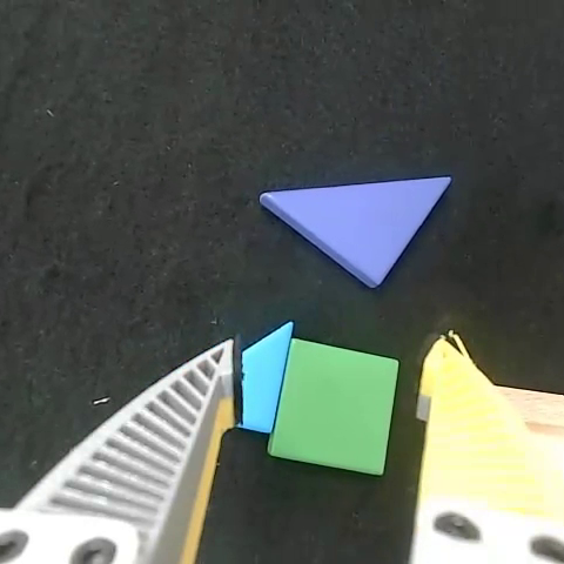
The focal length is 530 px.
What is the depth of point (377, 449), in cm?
15.8
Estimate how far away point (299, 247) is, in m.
0.174
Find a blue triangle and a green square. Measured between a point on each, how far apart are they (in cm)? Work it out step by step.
Blue triangle: at (363, 226), depth: about 17.1 cm
Green square: at (340, 390), depth: about 15.9 cm
Difference in the image plane: about 5.1 cm
Depth difference = 17.1 - 15.9 = 1.2 cm
Straight-line distance = sqrt(difference in the image plane^2 + depth difference^2) = sqrt(5.1^2 + 1.2^2) = 5.2 cm
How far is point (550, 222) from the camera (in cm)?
19.0
